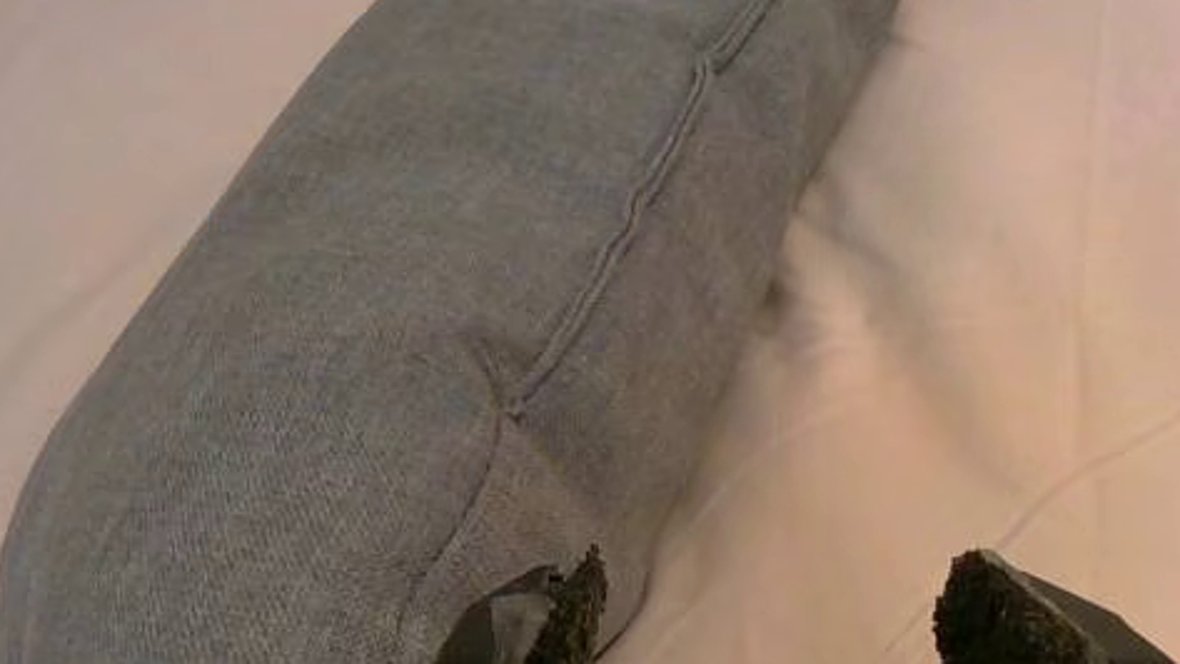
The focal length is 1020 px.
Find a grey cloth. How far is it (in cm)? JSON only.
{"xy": [427, 365], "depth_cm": 17.4}
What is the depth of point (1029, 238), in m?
0.27
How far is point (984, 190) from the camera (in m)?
0.27
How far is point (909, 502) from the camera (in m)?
0.23
